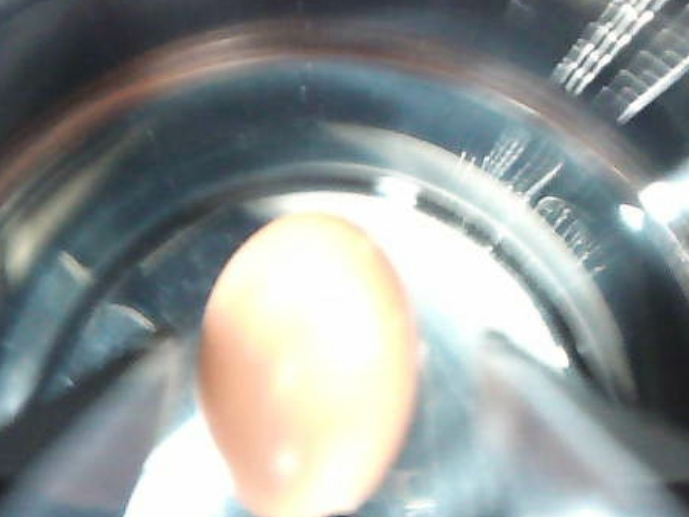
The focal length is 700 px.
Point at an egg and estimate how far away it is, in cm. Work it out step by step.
Location: (308, 342)
Edges: (198, 371), (415, 371)
Apparent size = 415 - 198 = 217 px
Real size ≈ 3.8 cm
Distance from the camera = focal length × real size / apparent size = 700 × 3.8 / 217 = 12.3 cm
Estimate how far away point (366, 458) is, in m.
0.115
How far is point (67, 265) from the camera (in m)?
0.176
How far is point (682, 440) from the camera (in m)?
0.089
